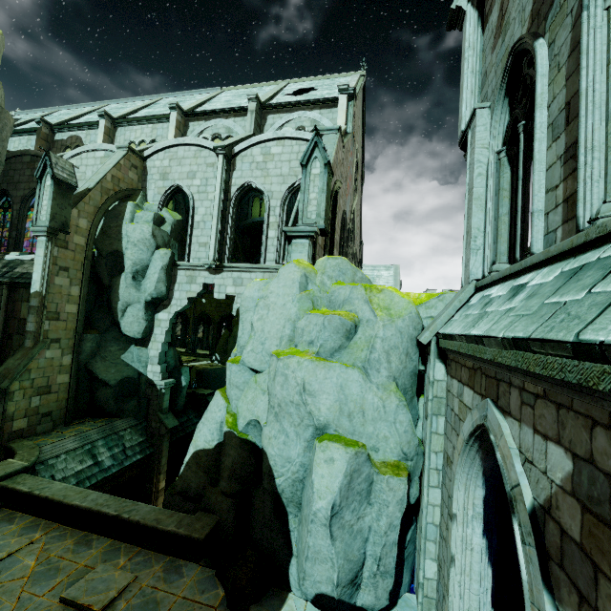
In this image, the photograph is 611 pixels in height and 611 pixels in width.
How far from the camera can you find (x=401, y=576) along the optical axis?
7.36 metres

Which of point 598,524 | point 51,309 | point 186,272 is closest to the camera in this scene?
point 598,524

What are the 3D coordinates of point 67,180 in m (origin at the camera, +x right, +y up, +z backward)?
(-10.78, 5.64, -13.82)

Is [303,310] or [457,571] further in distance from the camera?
[303,310]

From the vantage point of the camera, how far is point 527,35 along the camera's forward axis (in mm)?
5168

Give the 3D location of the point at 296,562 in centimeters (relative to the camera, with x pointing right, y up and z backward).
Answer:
(-21, -605, -718)

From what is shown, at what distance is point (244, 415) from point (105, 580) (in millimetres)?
4658

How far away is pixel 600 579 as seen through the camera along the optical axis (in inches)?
81.7

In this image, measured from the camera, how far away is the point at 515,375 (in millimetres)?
3488

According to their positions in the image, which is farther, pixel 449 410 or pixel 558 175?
pixel 449 410

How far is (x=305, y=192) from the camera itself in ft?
35.0

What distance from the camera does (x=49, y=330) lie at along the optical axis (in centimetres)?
1355

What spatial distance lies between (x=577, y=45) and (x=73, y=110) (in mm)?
39897

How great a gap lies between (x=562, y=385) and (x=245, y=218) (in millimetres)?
30810

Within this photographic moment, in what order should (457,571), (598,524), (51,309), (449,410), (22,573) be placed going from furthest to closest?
1. (51,309)
2. (22,573)
3. (449,410)
4. (457,571)
5. (598,524)

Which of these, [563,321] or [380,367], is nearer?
[563,321]

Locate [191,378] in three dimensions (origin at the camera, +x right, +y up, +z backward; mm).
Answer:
(-9744, -6238, -26094)

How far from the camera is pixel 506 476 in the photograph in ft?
11.3

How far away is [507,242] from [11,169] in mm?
28914

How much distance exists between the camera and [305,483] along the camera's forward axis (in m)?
6.95

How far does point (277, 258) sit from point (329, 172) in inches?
228

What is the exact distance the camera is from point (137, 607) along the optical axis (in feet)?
21.7

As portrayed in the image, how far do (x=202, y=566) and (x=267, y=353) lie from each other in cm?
559
